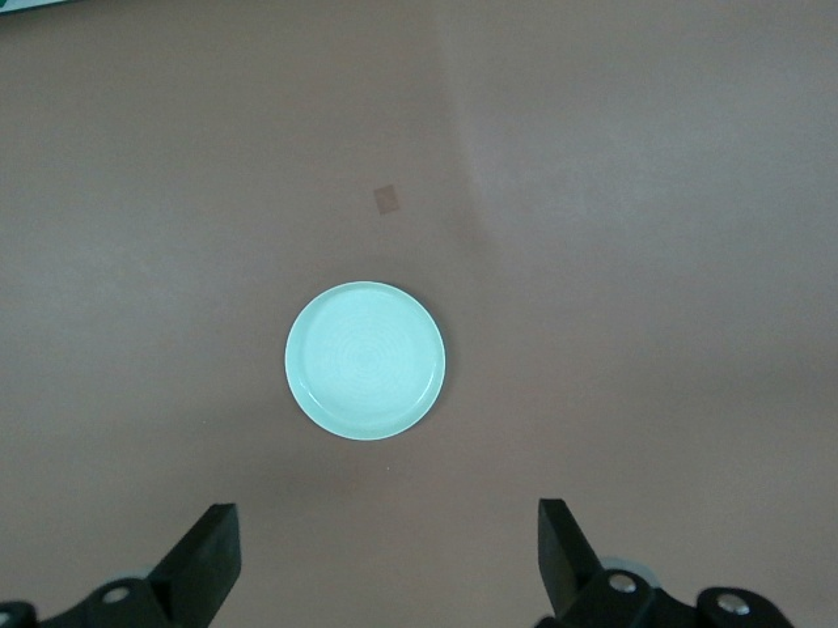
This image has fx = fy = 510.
The green plate @ (364, 349) has a depth from the camera of 60 centimeters.
The width of the green plate @ (364, 349) is 19 centimeters.
